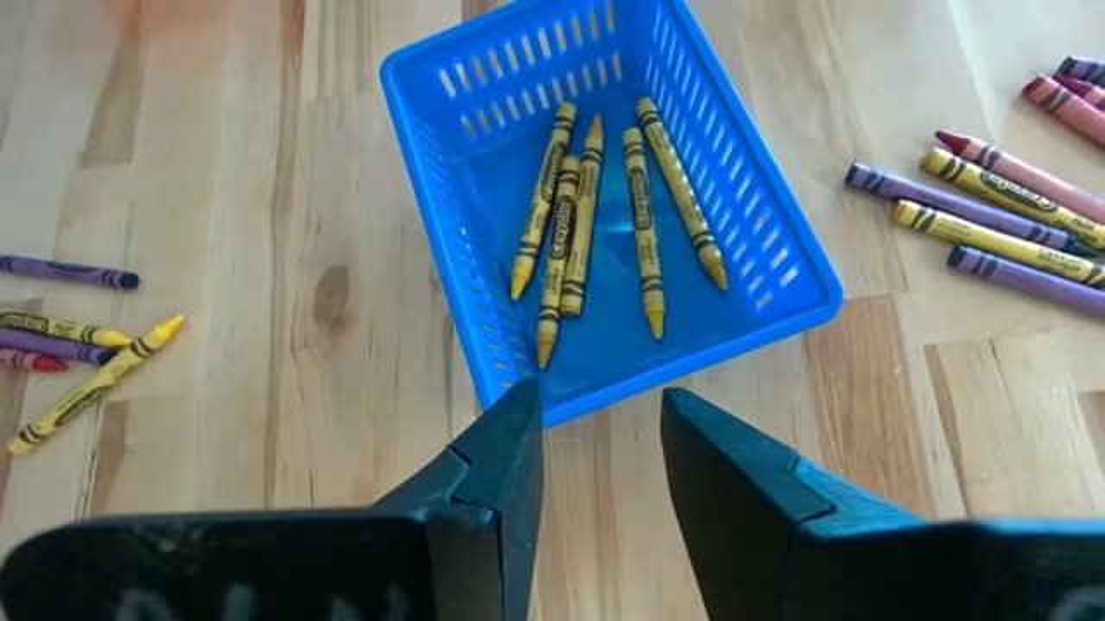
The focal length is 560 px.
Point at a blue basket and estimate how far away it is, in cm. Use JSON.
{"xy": [596, 52], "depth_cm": 23.5}
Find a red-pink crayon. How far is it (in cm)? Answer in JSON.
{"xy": [969, 147], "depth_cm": 22.1}
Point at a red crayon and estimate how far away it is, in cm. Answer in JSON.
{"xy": [1045, 92], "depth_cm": 22.4}
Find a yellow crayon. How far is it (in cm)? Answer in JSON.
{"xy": [565, 112], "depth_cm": 24.9}
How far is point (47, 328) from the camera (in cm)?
26.3
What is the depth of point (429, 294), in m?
0.246
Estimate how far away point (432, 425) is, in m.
0.230
